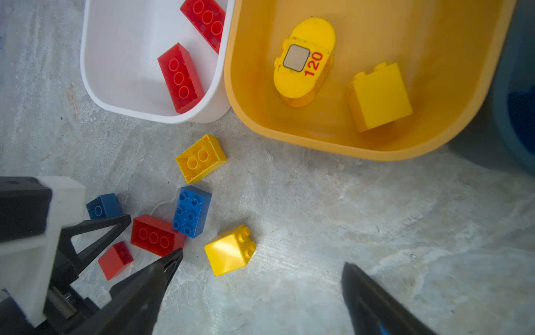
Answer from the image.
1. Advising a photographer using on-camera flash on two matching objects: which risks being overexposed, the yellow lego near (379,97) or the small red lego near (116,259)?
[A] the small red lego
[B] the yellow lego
[B] the yellow lego
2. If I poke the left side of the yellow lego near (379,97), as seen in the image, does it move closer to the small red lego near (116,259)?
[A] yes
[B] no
[B] no
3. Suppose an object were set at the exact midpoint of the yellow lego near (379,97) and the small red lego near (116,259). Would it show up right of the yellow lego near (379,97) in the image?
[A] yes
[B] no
[B] no
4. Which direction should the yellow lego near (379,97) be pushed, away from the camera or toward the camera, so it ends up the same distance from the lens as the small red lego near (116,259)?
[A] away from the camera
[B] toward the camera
[A] away from the camera
